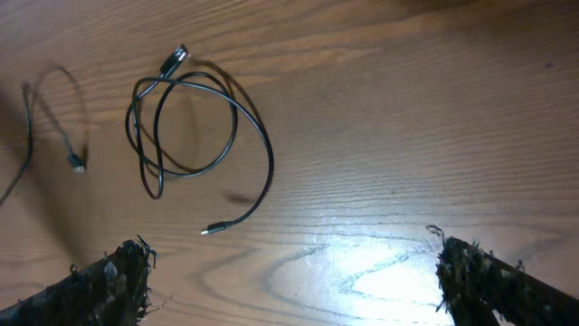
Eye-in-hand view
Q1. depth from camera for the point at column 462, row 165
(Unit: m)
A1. 0.251 m

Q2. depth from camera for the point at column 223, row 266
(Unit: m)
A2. 0.357 m

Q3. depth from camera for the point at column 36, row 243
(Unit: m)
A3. 0.492 m

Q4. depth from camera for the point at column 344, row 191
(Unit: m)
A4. 0.291 m

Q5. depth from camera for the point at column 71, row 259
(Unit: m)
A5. 0.463 m

